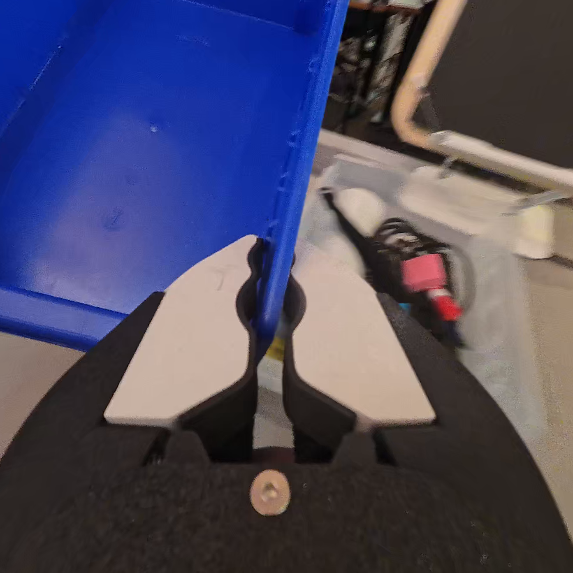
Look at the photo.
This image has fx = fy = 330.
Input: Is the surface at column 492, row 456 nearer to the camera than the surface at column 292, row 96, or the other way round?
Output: Comparing how far the surface at column 292, row 96 and the surface at column 492, row 456 are from the camera, the nearer is the surface at column 492, row 456.
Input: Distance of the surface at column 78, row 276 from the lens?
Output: In camera coordinates, the surface at column 78, row 276 has a depth of 18.6 centimeters.
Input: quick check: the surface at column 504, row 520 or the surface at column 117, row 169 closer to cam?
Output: Comparing the surface at column 504, row 520 and the surface at column 117, row 169, the smaller distance from the camera belongs to the surface at column 504, row 520.
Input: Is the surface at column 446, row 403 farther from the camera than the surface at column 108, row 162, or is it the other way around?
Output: Depth comparison of the surface at column 446, row 403 and the surface at column 108, row 162: the farther is the surface at column 108, row 162.
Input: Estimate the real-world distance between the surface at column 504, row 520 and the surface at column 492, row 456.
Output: The straight-line distance between the surface at column 504, row 520 and the surface at column 492, row 456 is 1.0 centimeters.
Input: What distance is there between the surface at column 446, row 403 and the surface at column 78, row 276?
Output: The distance separating the surface at column 446, row 403 and the surface at column 78, row 276 is roughly 19.4 centimeters.
